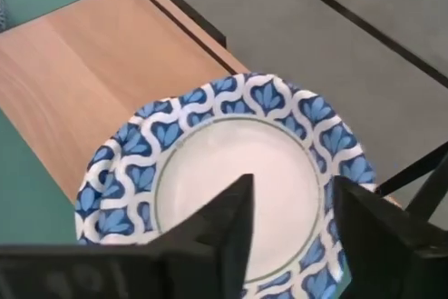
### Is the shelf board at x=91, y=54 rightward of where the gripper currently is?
No.

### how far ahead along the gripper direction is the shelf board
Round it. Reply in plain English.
Roughly 11 in.

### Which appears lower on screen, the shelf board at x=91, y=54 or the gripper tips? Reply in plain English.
The gripper tips are lower in the picture.

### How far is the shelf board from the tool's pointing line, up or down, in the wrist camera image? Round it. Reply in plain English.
About 1 in up.

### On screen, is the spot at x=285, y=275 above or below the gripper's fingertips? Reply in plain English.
The spot at x=285, y=275 appears below the gripper's fingertips in the image.

